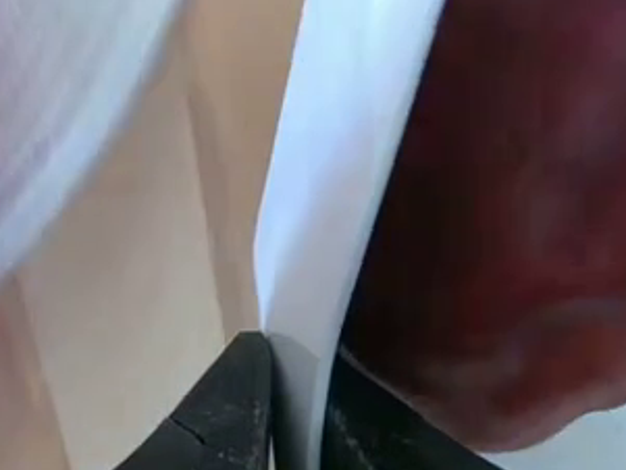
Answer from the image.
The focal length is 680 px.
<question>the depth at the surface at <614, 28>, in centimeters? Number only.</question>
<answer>9.8</answer>
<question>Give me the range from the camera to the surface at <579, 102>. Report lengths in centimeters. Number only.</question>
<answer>9.9</answer>
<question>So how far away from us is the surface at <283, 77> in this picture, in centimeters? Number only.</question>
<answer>14.6</answer>
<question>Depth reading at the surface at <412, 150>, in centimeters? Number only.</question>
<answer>10.1</answer>
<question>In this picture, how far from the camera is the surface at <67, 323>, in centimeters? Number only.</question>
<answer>15.1</answer>
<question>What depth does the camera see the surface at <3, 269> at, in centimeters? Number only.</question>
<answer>14.0</answer>
